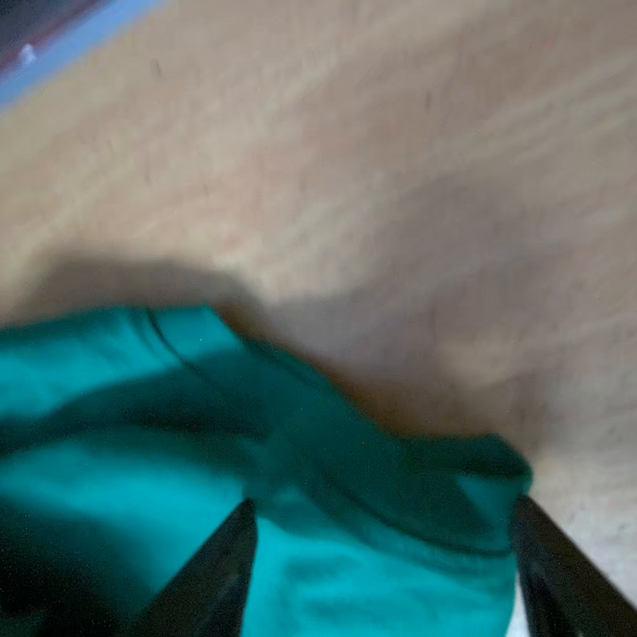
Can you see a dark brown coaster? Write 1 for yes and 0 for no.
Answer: 0
